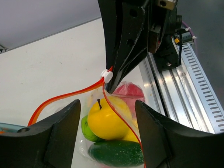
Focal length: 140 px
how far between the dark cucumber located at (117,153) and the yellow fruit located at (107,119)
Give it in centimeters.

About 5.4 cm, straight-line.

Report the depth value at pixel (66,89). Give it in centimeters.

Somewhere near 52.0 cm.

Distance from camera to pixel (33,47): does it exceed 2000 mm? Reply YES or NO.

NO

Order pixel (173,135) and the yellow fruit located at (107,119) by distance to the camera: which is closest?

I'd say pixel (173,135).

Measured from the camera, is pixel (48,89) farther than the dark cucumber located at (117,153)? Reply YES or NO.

YES

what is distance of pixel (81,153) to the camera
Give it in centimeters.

Around 41.0 cm.

